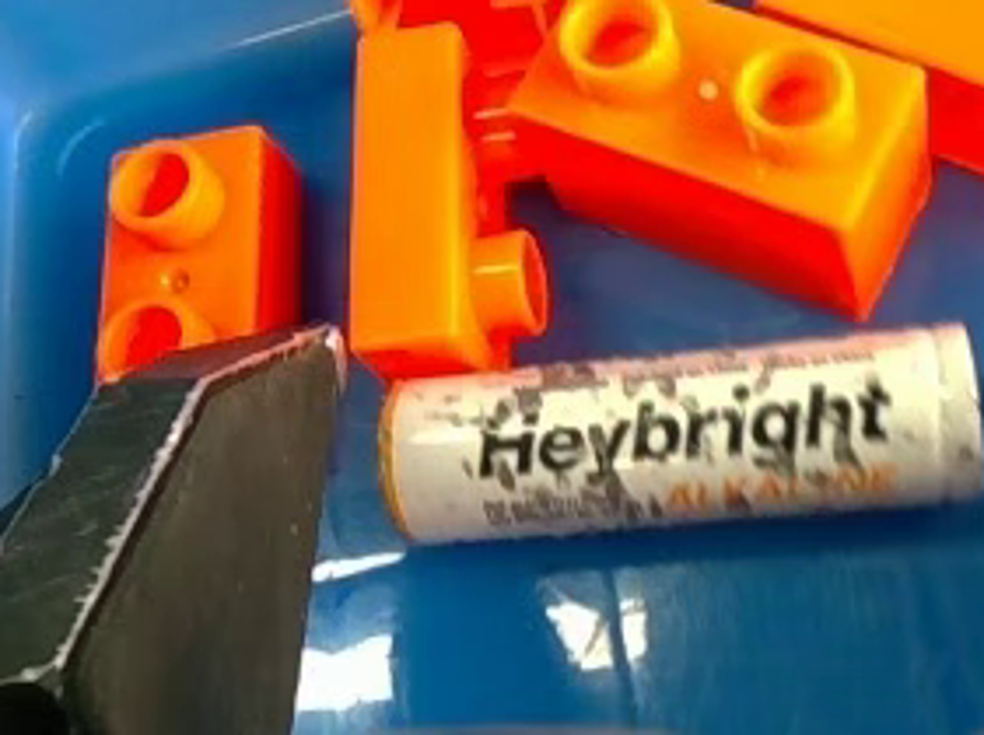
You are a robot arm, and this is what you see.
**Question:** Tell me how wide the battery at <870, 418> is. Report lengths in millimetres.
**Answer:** 14 mm

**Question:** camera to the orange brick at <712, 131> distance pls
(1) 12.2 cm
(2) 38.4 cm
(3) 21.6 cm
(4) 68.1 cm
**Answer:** 1

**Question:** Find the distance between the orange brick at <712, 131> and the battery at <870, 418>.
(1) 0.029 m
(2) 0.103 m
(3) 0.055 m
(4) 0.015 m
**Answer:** 1

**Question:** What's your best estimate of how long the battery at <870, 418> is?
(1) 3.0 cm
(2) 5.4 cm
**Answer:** 2

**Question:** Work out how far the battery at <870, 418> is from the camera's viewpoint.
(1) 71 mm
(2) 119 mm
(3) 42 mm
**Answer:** 2

